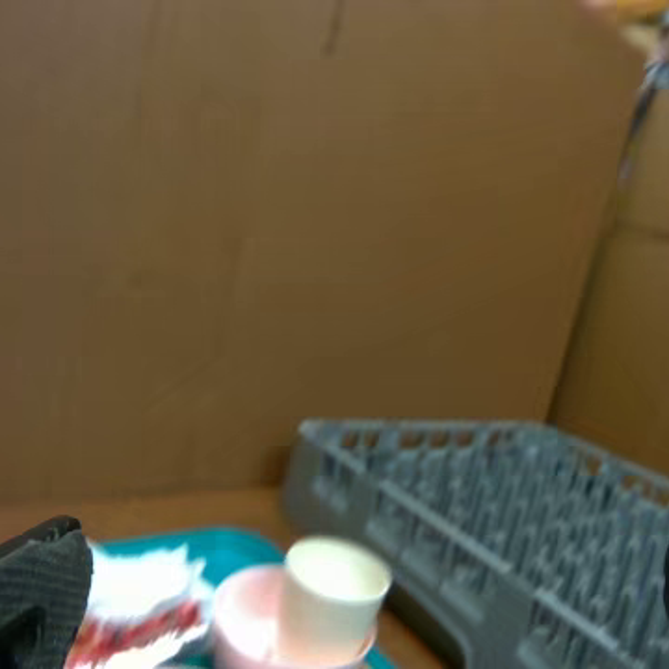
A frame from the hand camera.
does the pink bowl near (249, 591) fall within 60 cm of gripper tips Yes.
